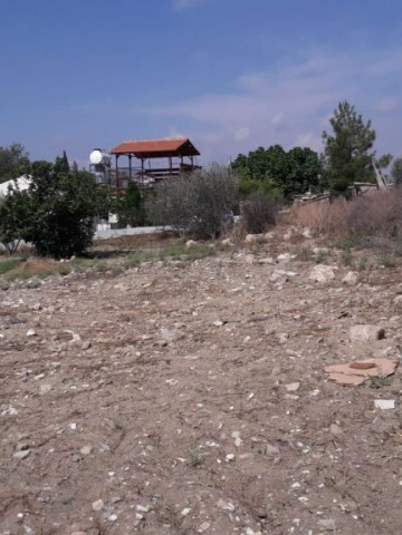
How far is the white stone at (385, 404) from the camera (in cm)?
539.8
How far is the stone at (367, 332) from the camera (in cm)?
693.0
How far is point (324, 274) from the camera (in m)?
10.633
